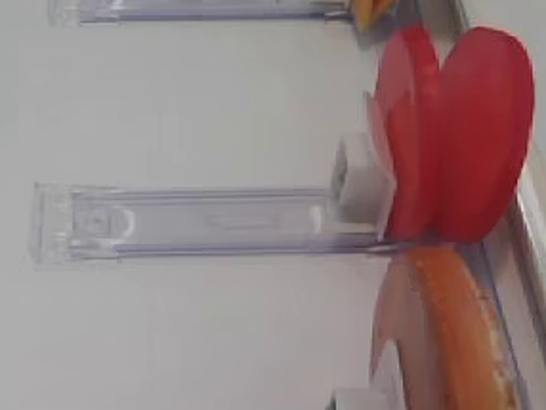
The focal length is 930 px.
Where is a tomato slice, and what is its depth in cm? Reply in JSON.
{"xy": [489, 73], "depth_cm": 34.0}
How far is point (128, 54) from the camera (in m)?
0.459
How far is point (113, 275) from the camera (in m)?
0.379
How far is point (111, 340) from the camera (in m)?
0.361
